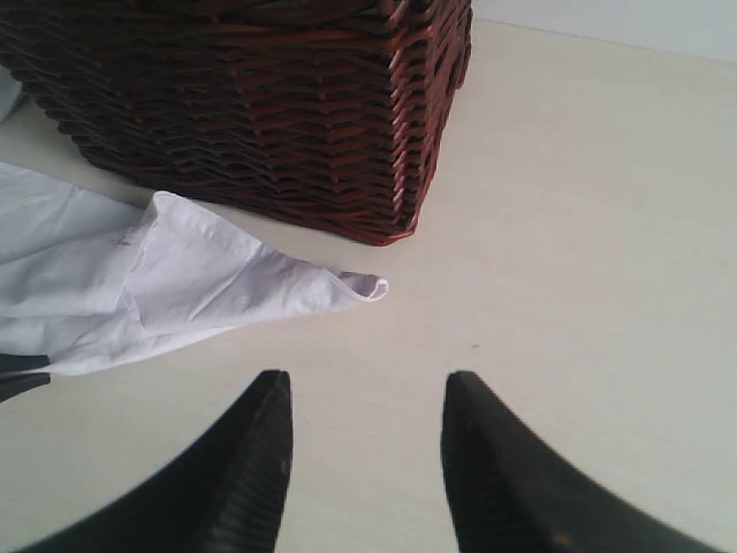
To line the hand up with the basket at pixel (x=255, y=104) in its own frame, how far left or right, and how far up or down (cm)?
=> It's 6.0 cm to the left and 4.2 cm up.
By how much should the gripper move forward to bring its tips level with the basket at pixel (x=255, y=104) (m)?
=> 0.220 m.
